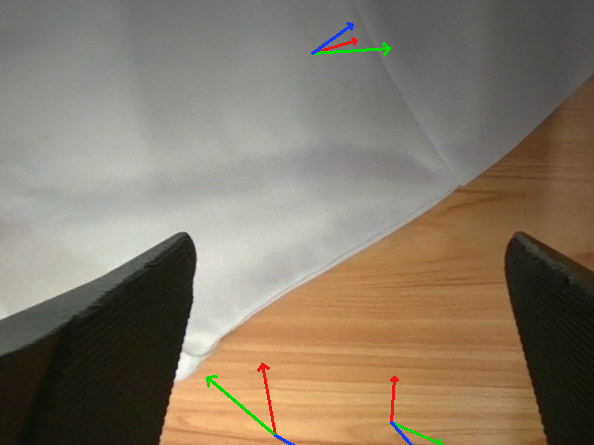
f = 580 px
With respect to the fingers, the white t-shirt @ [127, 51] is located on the left.
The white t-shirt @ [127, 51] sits 20.0 centimetres from the camera.
